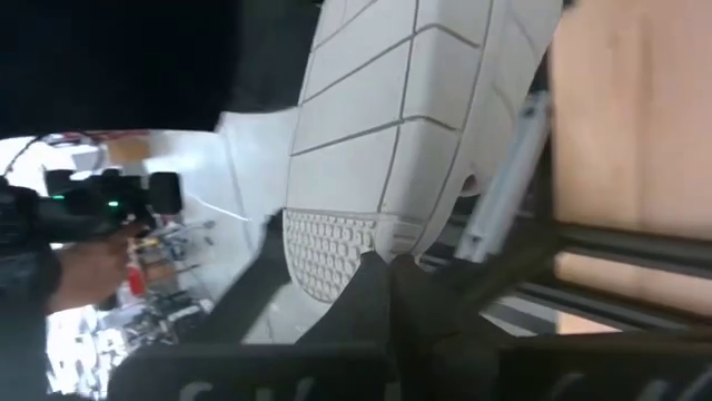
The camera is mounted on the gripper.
> What distance is the spot at pixel (227, 203) from the camera at?
a) 237.8 in
b) 454.6 in
c) 124.4 in
c
> How far is the spot at pixel (565, 88) from me, looking through this camera?
a) 7.7 in
b) 11.1 in
c) 16.0 in
b
> Depth estimate for the spot at pixel (413, 345), please.
a) 2.0 in
b) 2.9 in
b
> Report the depth value at the spot at pixel (690, 88).
a) 8.8 in
b) 4.4 in
c) 17.5 in
d) 2.2 in
a
> Give me the depth of the spot at pixel (535, 123).
a) 20.8 in
b) 11.3 in
b
> how far away is the spot at pixel (561, 270) from the camera in this shot
a) 20.2 in
b) 12.5 in
c) 32.7 in
d) 7.8 in
b
> Estimate the camera's range to the spot at pixel (642, 221).
a) 16.5 in
b) 6.4 in
c) 10.3 in
d) 4.0 in
c
